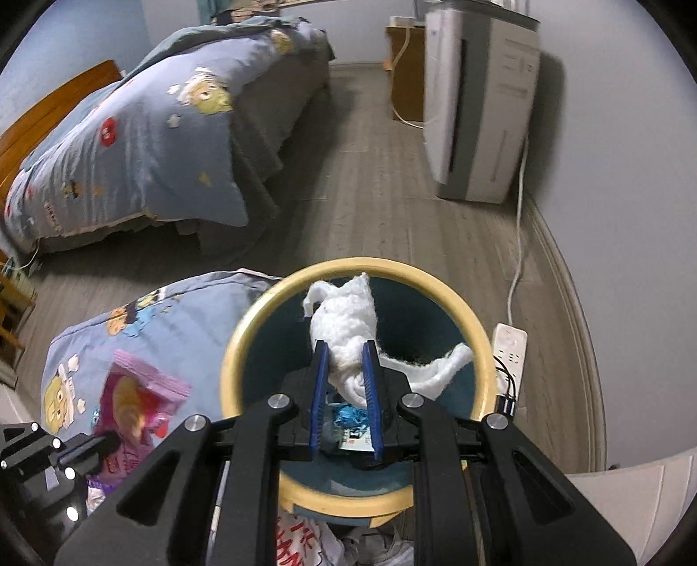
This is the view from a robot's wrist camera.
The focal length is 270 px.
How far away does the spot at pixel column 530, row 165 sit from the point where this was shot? 60.7 centimeters
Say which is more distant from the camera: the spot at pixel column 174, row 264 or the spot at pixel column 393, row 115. the spot at pixel column 393, row 115
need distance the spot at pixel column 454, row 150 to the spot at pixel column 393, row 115 69.2 centimeters
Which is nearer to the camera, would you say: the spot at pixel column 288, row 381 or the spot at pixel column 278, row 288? the spot at pixel column 288, row 381
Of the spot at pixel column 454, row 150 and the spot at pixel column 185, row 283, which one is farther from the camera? the spot at pixel column 454, row 150
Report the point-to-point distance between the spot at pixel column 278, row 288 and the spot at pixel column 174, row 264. 61.0 centimeters
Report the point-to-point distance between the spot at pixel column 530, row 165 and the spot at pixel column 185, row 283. 87.9 centimeters
